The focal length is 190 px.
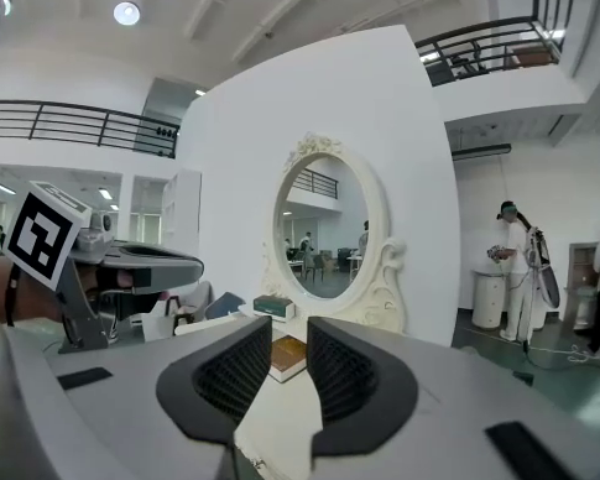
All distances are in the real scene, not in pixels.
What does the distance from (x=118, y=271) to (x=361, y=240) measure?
0.61 m

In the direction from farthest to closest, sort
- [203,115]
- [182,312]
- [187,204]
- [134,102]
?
[134,102] → [203,115] → [187,204] → [182,312]

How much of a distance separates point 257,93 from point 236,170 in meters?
0.57

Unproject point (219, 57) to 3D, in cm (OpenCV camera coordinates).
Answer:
(-211.4, -488.5, 342.2)

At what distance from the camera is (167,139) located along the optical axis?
3.17 meters

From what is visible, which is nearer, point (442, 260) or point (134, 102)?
point (442, 260)

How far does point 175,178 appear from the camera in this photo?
170.8 centimetres

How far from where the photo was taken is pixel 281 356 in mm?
550

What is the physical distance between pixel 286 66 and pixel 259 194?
82.2cm

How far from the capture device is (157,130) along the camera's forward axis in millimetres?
2977

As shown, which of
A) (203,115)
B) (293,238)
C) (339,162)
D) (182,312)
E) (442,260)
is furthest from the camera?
(203,115)

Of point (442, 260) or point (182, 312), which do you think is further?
point (182, 312)

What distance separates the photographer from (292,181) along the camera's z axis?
0.83 meters

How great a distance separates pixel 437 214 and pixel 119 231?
4072 millimetres

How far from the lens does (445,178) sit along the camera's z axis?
0.44 m

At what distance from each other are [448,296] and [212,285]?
157.1 centimetres

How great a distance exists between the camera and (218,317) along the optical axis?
3.818 feet

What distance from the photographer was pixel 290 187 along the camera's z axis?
0.84m

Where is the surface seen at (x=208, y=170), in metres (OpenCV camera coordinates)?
(-0.876, -0.663, 1.594)

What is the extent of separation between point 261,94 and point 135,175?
3.22m

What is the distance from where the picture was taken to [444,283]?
1.470 ft

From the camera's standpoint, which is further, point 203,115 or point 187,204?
point 203,115

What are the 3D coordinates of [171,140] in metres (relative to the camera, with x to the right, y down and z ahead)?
(-2.791, -2.136, 3.202)
